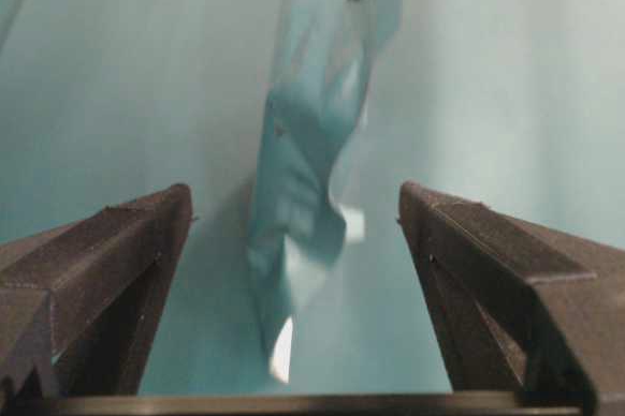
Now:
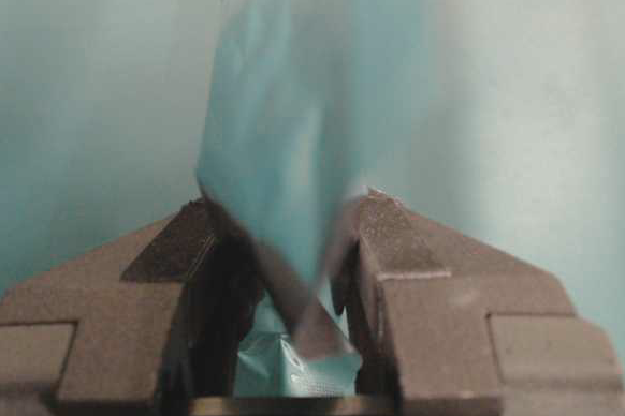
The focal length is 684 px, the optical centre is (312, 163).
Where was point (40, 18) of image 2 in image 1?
[134, 38]
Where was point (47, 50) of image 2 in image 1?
[140, 62]
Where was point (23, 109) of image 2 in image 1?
[121, 102]
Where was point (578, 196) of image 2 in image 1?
[515, 206]
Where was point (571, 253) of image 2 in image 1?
hidden
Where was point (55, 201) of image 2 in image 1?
[143, 168]
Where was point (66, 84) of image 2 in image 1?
[153, 87]
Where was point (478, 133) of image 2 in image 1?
[449, 156]
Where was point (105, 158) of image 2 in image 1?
[181, 142]
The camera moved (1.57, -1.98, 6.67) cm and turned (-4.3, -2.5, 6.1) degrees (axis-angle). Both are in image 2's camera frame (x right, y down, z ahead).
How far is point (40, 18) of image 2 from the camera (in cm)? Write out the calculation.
In image 1: (134, 38)
Lens distortion: small
Without the rotation = (134, 38) rotated by (4.3, 2.5, -6.1) degrees = (148, 4)
Disparity in x = 148 - 40 = 108 px
Pixels from centre = 148 - 312 = -164 px
Depth = (focal length · move right - pixels from centre · move ahead) / disparity = (684 · 1.57 - (-164) · 6.67) / 108 = (1073.88 - (-1093.88)) / 108 = 2167.76 / 108 = 20.1 cm
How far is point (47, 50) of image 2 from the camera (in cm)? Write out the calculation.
In image 1: (140, 62)
Lens distortion: small
Without the rotation = (140, 62) rotated by (4.3, 2.5, -6.1) degrees = (157, 28)
Disparity in x = 157 - 47 = 110 px
Pixels from centre = 157 - 312 = -155 px
Depth = (focal length · move right - pixels from centre · move ahead) / disparity = (684 · 1.57 - (-155) · 6.67) / 110 = (1073.88 - (-1033.85)) / 110 = 2107.73 / 110 = 19.2 cm
